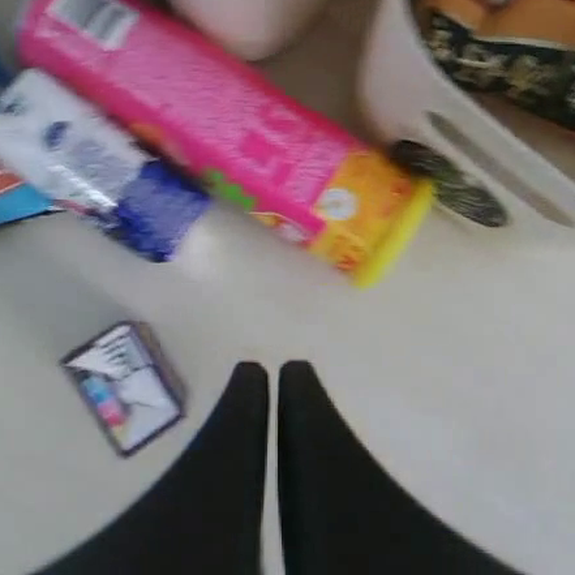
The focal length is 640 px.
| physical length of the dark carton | 5 centimetres. |
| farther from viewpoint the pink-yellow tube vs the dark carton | The pink-yellow tube. |
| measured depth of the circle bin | 28 centimetres. |
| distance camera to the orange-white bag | 30 centimetres. |
